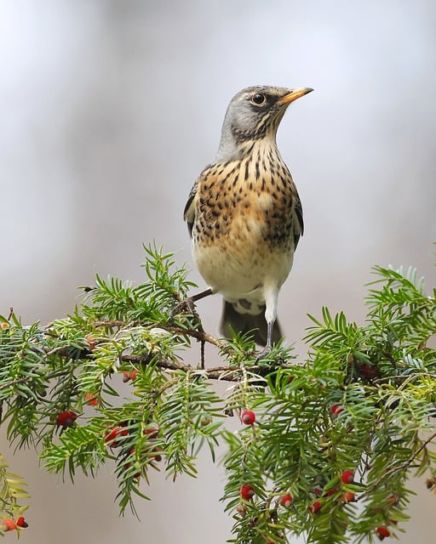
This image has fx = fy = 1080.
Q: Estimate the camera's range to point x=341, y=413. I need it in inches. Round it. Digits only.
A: 19
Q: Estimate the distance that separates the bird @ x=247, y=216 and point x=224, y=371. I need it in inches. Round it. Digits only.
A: 10
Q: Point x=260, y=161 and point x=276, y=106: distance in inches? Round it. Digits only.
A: 2
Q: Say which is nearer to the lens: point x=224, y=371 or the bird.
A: point x=224, y=371
